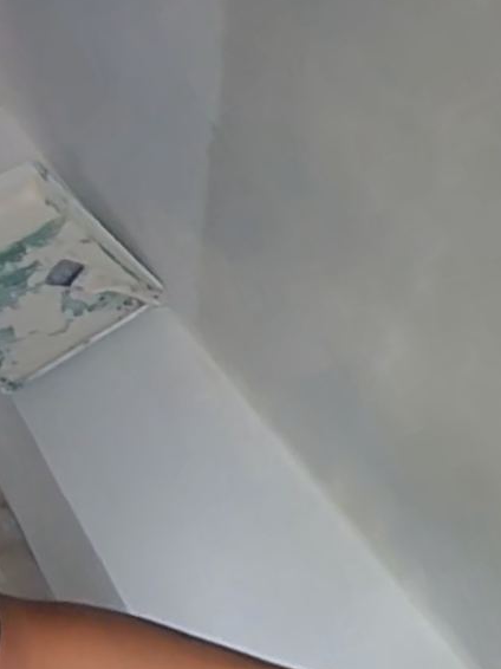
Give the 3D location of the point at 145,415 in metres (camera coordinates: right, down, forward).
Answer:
(-0.136, 0.104, 1.074)

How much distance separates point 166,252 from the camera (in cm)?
117.1

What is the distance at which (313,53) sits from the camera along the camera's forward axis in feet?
2.690

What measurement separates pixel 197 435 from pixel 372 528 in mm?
256

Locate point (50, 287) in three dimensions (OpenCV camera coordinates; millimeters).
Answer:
(-295, -69, 1197)

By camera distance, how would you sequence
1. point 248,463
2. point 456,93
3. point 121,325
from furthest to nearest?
1. point 121,325
2. point 248,463
3. point 456,93

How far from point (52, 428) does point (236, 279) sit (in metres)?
0.309

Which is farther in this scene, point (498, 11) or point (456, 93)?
point (456, 93)

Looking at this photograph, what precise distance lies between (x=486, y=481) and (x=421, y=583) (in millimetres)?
185

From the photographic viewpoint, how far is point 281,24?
85.4 centimetres

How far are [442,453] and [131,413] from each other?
0.435 meters

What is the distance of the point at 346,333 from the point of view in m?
0.857

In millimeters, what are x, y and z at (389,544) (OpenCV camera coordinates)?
(152, 228, 920)

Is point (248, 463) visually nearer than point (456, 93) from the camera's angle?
No

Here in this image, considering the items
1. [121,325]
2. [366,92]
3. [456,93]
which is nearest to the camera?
[456,93]

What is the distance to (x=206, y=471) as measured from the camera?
3.420ft

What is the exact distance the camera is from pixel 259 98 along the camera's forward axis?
897 millimetres

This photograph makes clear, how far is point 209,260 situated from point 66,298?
251 millimetres

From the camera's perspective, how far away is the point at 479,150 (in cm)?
64.2

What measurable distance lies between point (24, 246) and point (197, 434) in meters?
0.425

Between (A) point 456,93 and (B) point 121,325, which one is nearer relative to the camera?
(A) point 456,93

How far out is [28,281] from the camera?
120.0 cm

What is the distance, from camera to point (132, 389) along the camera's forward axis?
1088 mm
